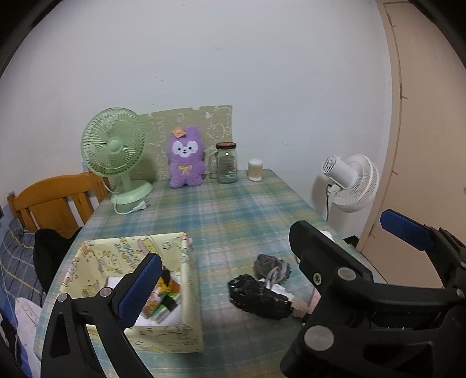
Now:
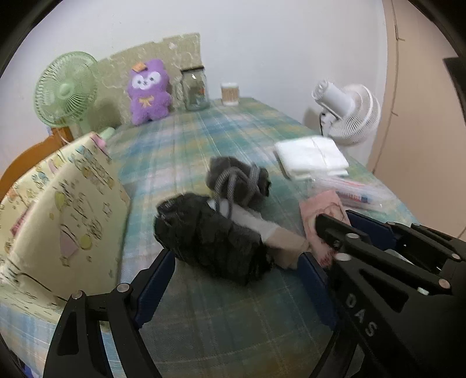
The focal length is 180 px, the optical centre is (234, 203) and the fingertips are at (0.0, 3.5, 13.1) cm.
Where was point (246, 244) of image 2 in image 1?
[281, 304]
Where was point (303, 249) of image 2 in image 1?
[308, 312]
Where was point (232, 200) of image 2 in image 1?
[273, 282]
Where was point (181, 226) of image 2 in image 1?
[249, 295]
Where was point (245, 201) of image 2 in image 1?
[276, 282]
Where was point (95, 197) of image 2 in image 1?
[194, 279]
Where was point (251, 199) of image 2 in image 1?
[280, 280]
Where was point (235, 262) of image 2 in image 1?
[273, 313]
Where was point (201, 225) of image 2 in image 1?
[261, 295]
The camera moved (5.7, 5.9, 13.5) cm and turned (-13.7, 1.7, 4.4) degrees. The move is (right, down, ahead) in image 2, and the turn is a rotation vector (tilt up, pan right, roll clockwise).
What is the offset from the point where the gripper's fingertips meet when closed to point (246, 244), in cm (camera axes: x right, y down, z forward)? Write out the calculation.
Same point in image 1: (281, 304)
Lens distortion: too large to triangulate
Depth ≈ 11.3 cm
Right of the camera = (x − centre x) × depth ÷ focal length = (246 − 234) × 11.3 ÷ 180 = 0.8 cm
Down from the camera = (y − centre y) × depth ÷ focal length = (244 − 203) × 11.3 ÷ 180 = 2.6 cm
Offset = (right, down, depth) − fingertips = (0.8, 2.6, 11.3) − (0.0, 3.5, 13.1) = (0.8, -0.9, -1.8) cm
Would closing now pinch that exact spot? maybe
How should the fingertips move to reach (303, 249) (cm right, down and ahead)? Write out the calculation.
Same point in image 1: (308, 312)
Lens distortion: too large to triangulate
Depth ≈ 12.4 cm
Right of the camera ≈ 5.1 cm
Down from the camera ≈ 3.5 cm
Offset = (right, down, depth) − fingertips = (5.1, 3.5, 12.4) − (0.0, 3.5, 13.1) = (5.1, 0.0, -0.7) cm
Would closing now pinch that exact spot? no
